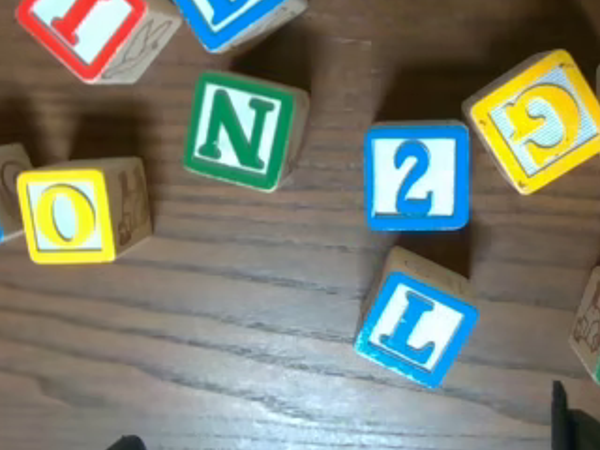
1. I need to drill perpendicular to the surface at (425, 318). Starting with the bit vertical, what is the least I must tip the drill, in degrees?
2
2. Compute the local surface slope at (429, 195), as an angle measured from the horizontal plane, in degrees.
1
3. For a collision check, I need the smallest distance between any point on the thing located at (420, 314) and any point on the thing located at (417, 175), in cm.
1.2
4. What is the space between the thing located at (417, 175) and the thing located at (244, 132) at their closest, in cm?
1.9
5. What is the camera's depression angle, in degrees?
74
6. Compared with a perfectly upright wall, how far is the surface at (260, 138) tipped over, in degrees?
90
